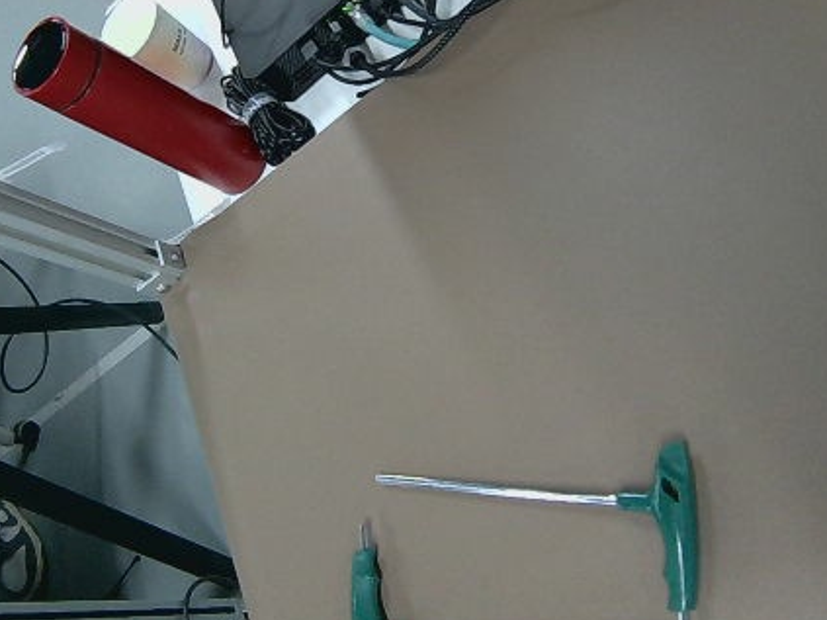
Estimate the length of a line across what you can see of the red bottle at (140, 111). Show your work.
Actual span ≈ 6.0 cm
Edge pixels: (124, 144), (158, 76)
Span in the image = sqrt((158 - 124)^2 + (144 - 76)^2) = 76 px
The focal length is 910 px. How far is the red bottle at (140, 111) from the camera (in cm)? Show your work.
Distance from the camera = focal length * actual span / span in the image = 910 * 6.0 / 76 = 71.8 cm
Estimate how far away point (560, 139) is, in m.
0.569
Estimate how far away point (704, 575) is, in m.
0.442
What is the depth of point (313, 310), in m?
0.636
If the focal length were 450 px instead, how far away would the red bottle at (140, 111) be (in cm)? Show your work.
Distance from the camera = focal length * actual span / span in the image = 450 * 6.0 / 76 = 35.5 cm
